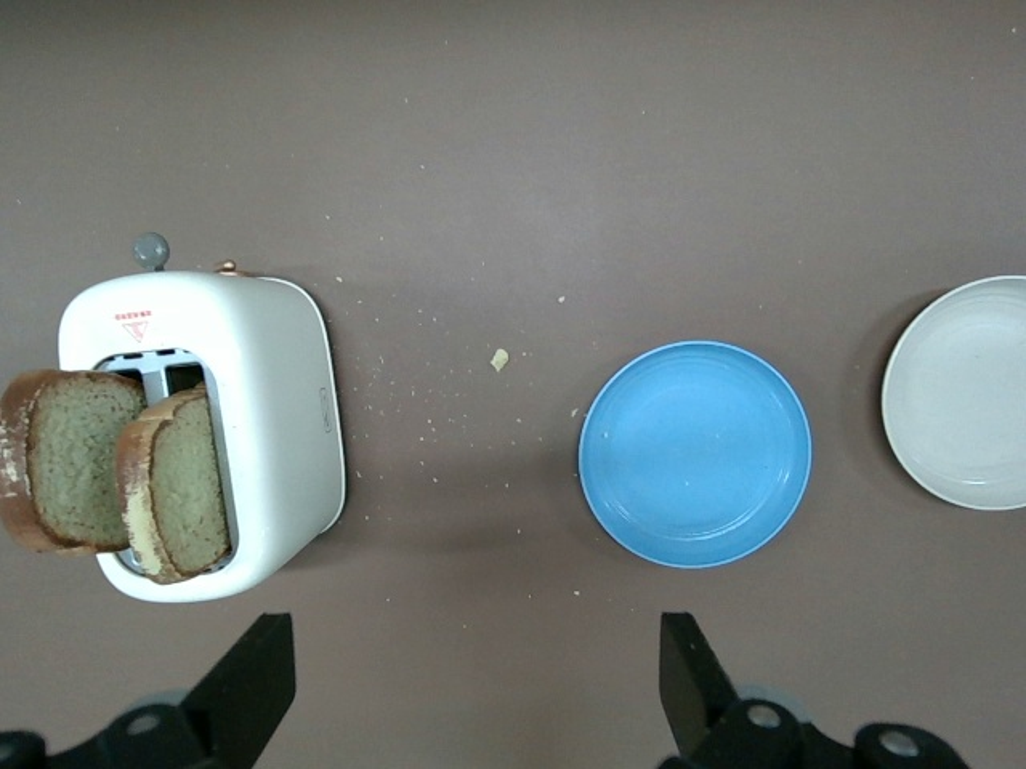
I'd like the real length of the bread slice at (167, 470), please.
I make the bread slice at (167, 470) about 10.3 centimetres.
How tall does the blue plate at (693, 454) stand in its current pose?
I'd say 1.6 centimetres.
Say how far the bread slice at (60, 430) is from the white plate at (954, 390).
64.8 centimetres or so.
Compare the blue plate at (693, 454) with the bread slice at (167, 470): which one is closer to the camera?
The bread slice is closer.
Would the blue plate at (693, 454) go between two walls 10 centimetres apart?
No
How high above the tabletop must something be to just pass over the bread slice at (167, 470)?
Its top is 23.4 centimetres up.
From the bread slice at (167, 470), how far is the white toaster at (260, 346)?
They're about 10.3 centimetres apart.
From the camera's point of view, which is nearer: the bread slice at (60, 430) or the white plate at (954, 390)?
The bread slice is nearer.
